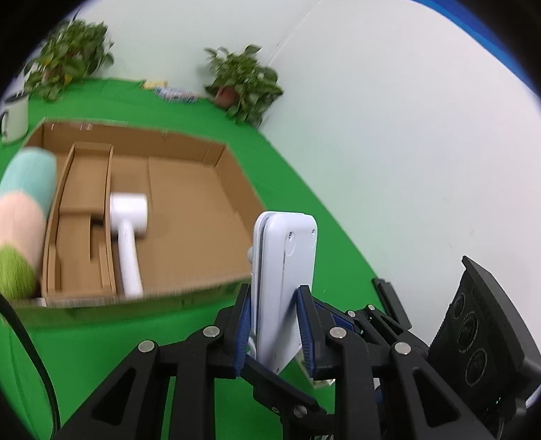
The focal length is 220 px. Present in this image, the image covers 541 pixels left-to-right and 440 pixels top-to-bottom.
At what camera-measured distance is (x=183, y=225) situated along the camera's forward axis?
330 mm

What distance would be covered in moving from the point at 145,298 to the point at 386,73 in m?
0.872

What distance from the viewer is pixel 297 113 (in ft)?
2.787

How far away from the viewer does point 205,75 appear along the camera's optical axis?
3.055ft

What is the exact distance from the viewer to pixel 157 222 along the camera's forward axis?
0.996ft

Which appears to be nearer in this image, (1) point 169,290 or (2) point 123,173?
(1) point 169,290

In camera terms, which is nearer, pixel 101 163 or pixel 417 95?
pixel 101 163

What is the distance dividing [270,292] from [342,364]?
56 millimetres

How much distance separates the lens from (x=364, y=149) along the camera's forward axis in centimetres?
63.5

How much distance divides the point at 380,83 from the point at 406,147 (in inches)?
10.33

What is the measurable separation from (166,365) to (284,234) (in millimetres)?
82

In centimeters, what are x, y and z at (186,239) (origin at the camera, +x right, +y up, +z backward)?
(-13.0, -2.8, -31.5)

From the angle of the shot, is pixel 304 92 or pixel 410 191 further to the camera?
pixel 304 92

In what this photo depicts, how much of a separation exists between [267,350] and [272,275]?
0.051 meters

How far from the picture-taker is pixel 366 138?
0.629 m

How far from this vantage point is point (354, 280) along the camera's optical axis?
0.512 metres

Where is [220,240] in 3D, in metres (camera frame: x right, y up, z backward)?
(-0.084, -0.033, -0.351)

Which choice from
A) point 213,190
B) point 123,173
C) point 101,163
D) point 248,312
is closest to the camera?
point 248,312

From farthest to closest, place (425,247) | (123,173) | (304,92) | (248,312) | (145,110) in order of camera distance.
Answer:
(304,92) → (145,110) → (425,247) → (123,173) → (248,312)

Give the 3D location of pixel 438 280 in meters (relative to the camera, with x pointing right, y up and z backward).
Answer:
(0.473, -0.160, -0.450)

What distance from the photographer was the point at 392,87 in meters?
0.538

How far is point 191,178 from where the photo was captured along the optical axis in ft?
1.395

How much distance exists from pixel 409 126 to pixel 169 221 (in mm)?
682
